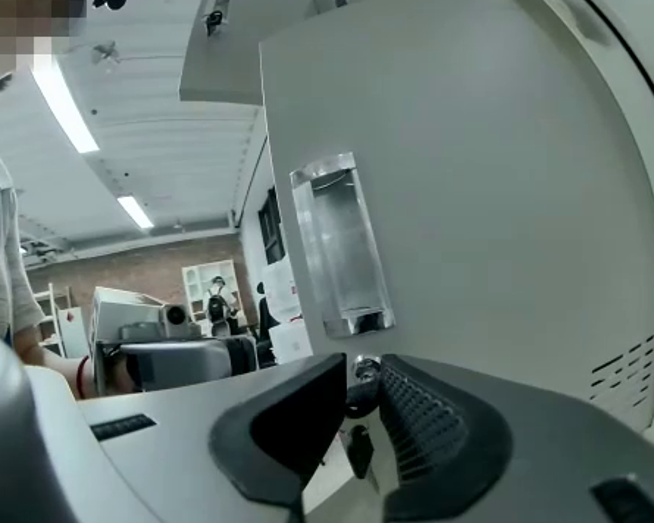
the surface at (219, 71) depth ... 23 centimeters.
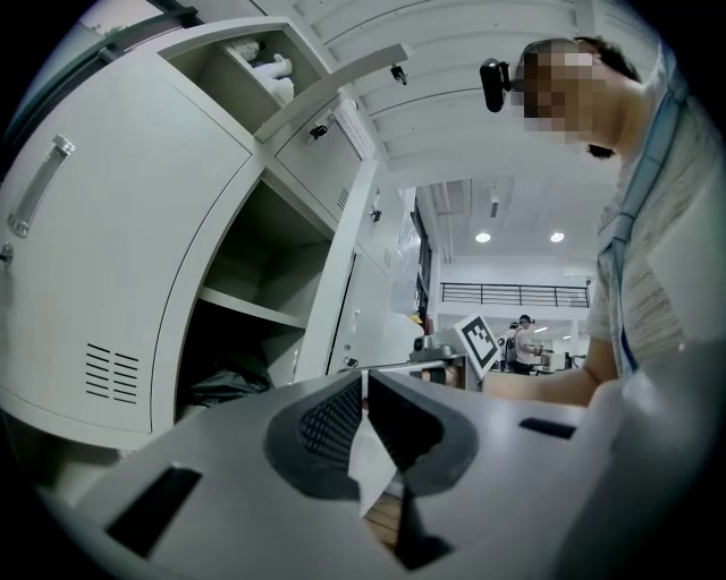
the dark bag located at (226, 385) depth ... 24 centimeters.
